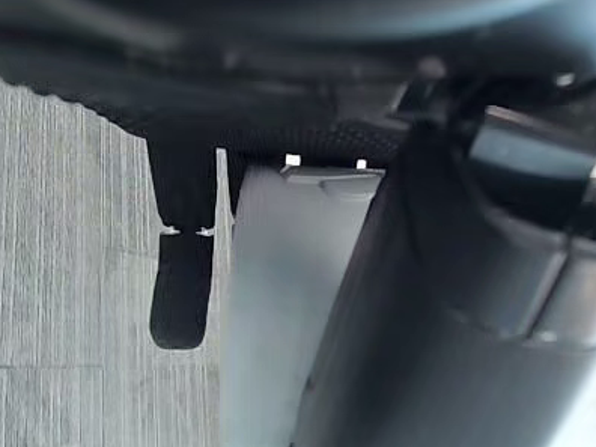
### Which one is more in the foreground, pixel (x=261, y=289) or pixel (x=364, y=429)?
Pixel (x=364, y=429)

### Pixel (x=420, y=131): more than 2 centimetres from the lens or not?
Yep

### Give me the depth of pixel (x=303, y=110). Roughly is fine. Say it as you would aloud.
Six centimetres

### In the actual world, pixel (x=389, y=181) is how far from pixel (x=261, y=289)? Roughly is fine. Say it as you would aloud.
Four centimetres

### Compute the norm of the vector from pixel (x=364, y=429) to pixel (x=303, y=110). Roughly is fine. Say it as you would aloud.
Four centimetres

